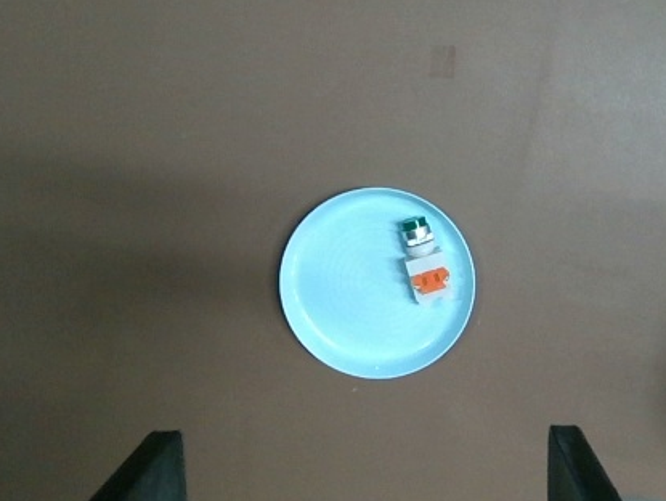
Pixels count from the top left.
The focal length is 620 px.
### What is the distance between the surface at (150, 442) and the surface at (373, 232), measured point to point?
45.1 cm

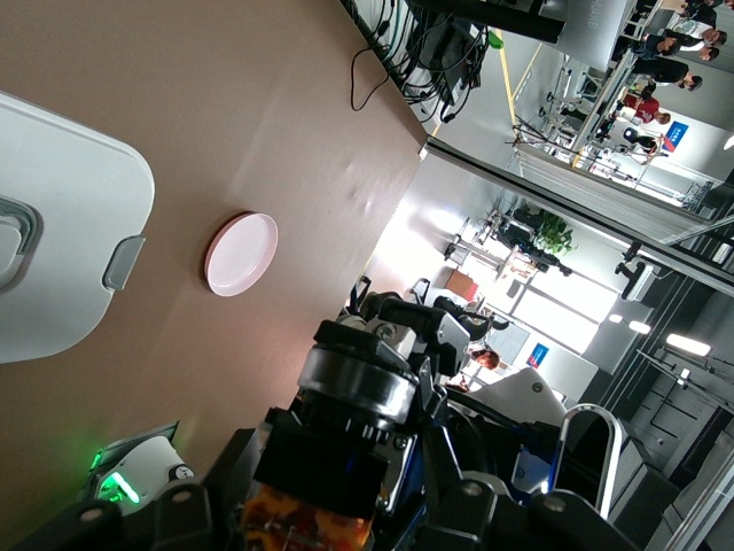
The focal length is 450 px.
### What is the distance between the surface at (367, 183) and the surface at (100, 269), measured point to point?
87.6 cm

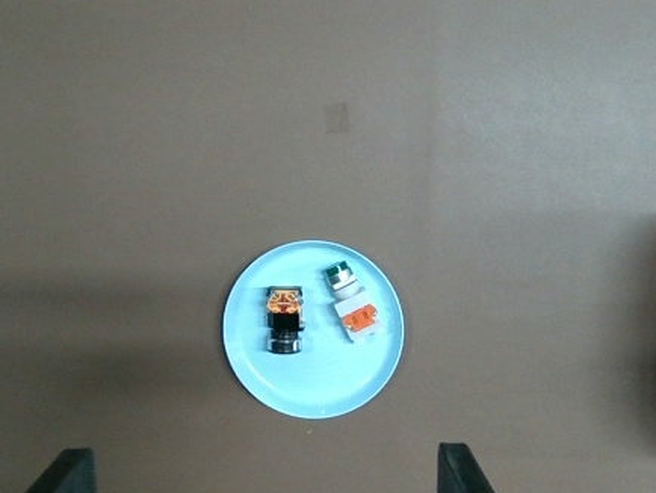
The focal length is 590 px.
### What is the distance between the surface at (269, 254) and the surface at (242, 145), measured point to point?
11.5 cm

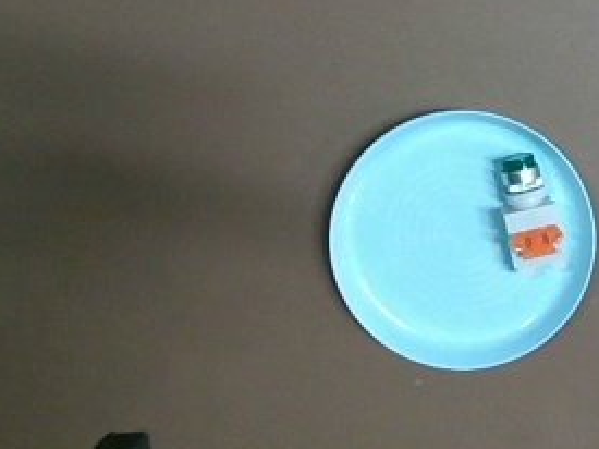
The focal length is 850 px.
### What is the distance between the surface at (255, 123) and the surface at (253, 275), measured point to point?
11.0 cm

